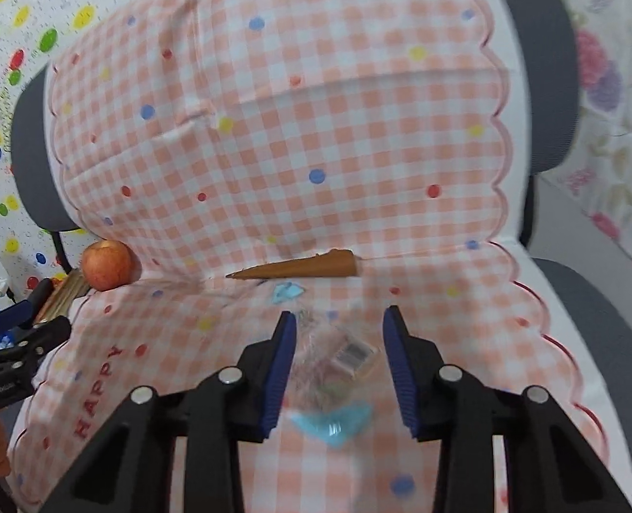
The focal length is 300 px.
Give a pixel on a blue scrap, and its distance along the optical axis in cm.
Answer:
[286,292], 28.5 cm

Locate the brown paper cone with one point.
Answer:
(302, 268)

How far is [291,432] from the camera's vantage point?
0.176 metres

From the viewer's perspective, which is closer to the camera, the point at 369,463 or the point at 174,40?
the point at 369,463

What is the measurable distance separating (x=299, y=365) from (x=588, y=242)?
54.5 centimetres

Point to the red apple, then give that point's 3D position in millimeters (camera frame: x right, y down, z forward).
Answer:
(107, 265), at (-284, 15, 333)

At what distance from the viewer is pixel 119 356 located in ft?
0.789

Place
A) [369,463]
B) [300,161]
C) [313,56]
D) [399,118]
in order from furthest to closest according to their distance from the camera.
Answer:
1. [300,161]
2. [399,118]
3. [313,56]
4. [369,463]

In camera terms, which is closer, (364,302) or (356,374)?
(356,374)

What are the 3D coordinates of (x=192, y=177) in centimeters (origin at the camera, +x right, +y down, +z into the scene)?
(-13.0, -8.1, 28.5)

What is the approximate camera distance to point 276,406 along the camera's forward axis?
8.1 centimetres

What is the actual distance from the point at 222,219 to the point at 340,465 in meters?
0.267

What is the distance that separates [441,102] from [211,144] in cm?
22.1

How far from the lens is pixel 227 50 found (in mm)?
218

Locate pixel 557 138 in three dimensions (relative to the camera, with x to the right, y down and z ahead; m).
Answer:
(0.248, -0.121, 0.216)

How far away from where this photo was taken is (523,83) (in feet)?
0.643

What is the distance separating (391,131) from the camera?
24.8cm

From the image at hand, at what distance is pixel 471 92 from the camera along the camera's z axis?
0.215 meters

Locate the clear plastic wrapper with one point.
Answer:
(339, 364)

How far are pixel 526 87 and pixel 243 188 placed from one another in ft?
0.995

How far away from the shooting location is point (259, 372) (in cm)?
8.4
